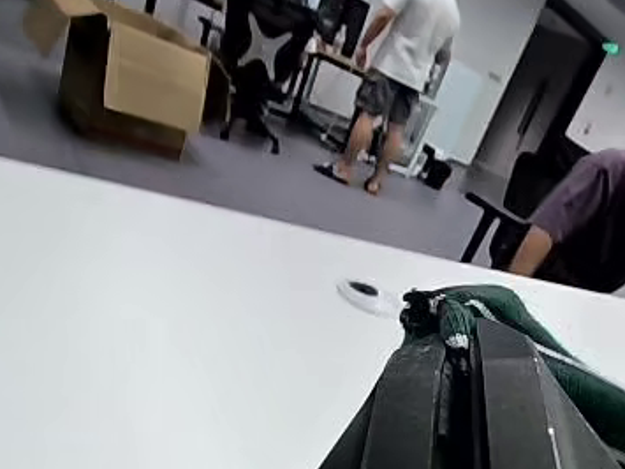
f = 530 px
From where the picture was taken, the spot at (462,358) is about eight centimetres away.
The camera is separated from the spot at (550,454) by five centimetres.
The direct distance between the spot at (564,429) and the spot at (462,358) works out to two centimetres.
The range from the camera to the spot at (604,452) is six centimetres.
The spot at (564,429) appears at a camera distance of six centimetres.
